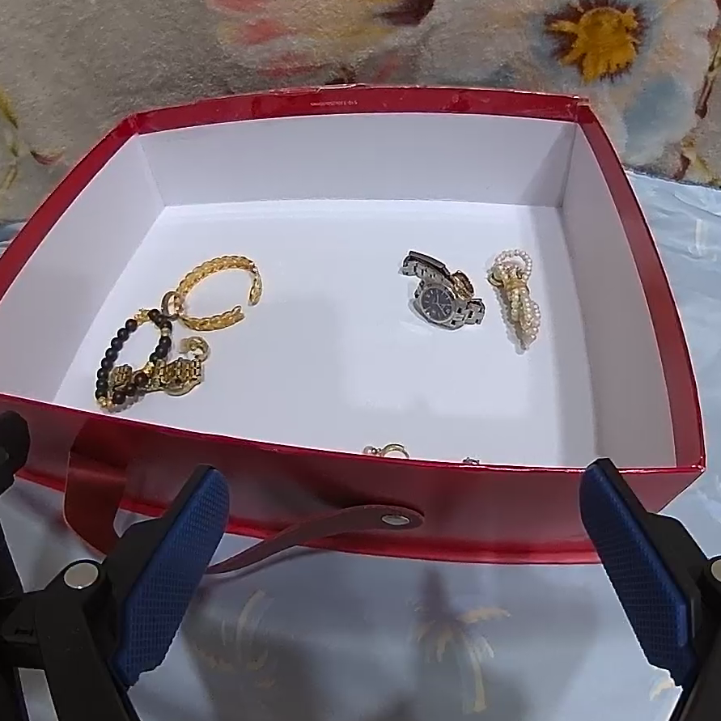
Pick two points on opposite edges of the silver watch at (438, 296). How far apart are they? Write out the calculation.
Real size ≈ 3.4 cm
Edges: (425, 321), (452, 271)
Apparent size = √((452 - 425)² + (321 - 271)²) = 57 px
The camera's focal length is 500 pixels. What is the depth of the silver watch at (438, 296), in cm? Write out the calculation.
Depth = focal length · real size / apparent size = 500 · 3.4 / 57 = 29.8 cm
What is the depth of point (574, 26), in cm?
26.9
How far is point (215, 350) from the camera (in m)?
0.276
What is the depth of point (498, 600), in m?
0.191
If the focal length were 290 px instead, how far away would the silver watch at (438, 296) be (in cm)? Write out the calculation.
Depth = focal length · real size / apparent size = 290 · 3.4 / 57 = 17.3 cm
